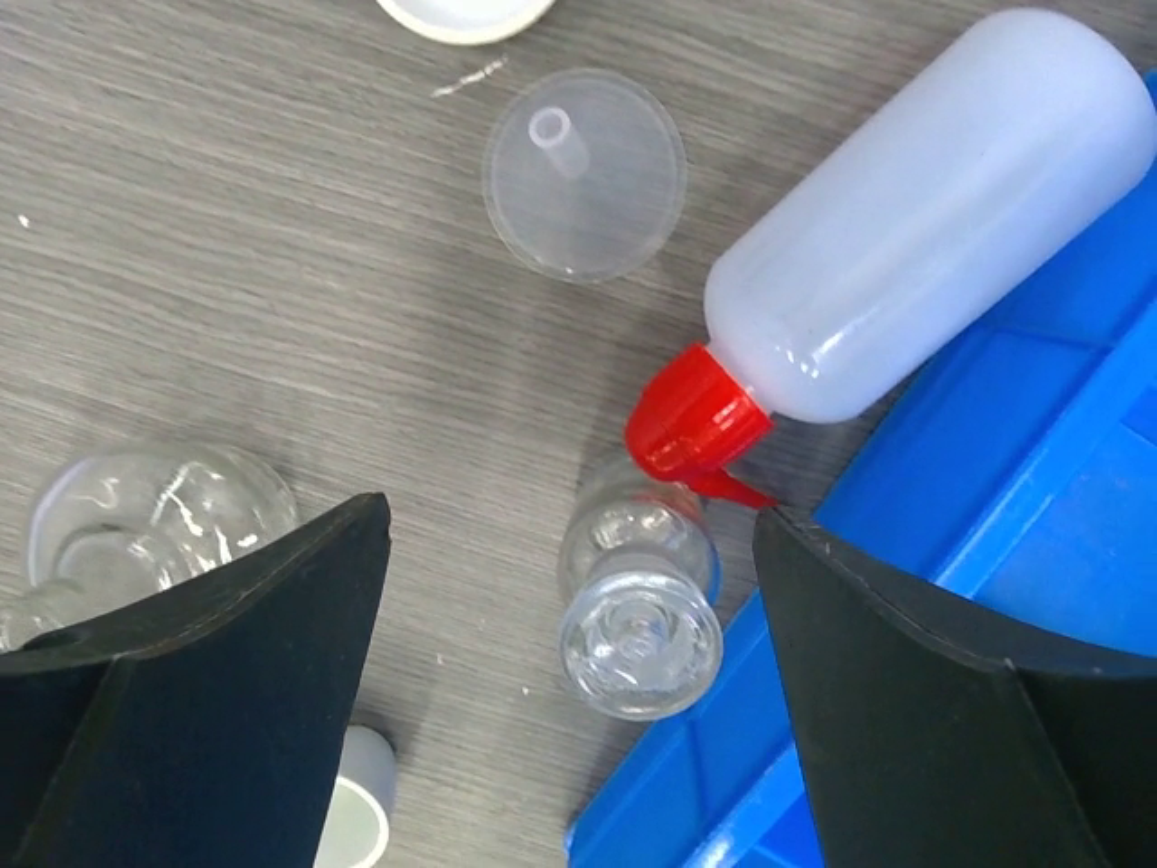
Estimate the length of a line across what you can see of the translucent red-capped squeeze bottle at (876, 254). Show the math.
Physical size ≈ 5.7 cm
Edges: (808, 177), (950, 339)
Size in pixels = √((950 - 808)² + (339 - 177)²) = 215 px
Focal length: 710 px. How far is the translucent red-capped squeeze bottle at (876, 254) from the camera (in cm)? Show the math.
Depth = focal length · physical size / size in pixels = 710 · 5.7 / 215 = 18.8 cm
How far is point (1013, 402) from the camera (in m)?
0.172
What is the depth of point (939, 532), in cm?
17.0
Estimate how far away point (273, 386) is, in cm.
24.6
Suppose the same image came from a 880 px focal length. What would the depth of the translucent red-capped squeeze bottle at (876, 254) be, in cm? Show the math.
Depth = focal length · physical size / size in pixels = 880 · 5.7 / 215 = 23.3 cm
